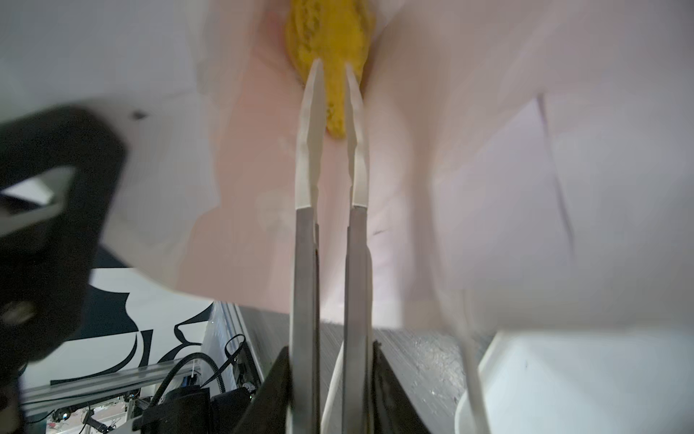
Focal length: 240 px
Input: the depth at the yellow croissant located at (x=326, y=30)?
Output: 16.3 cm or so.
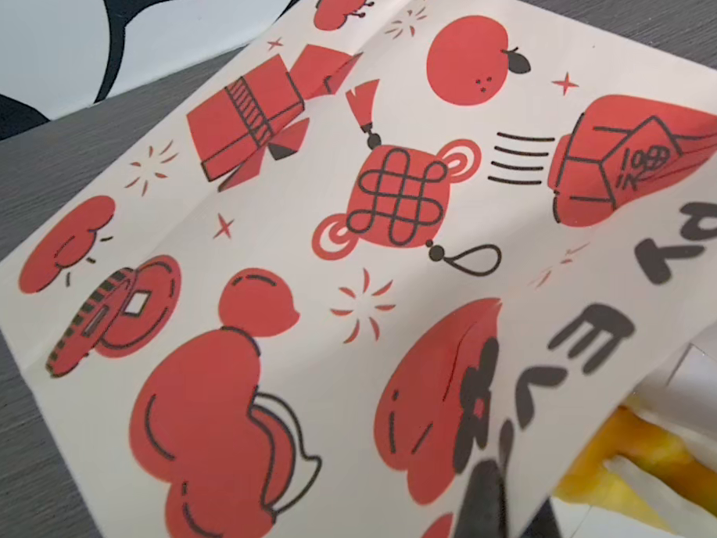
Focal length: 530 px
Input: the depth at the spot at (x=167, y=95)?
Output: 43.8 cm or so.
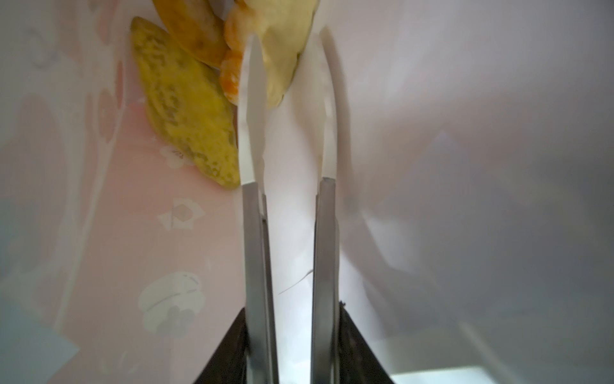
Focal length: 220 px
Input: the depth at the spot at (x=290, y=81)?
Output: 17.0 cm or so.
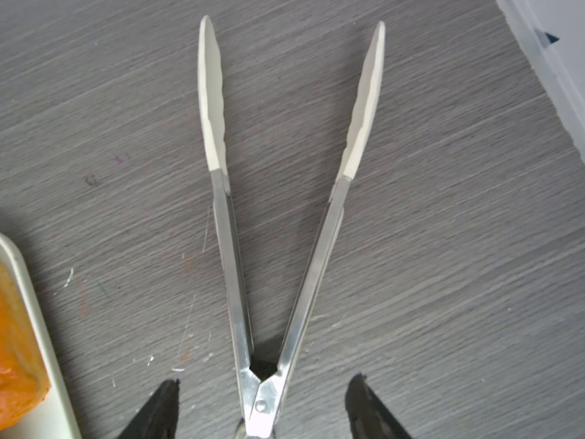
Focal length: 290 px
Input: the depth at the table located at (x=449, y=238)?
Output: 18.8 cm or so.
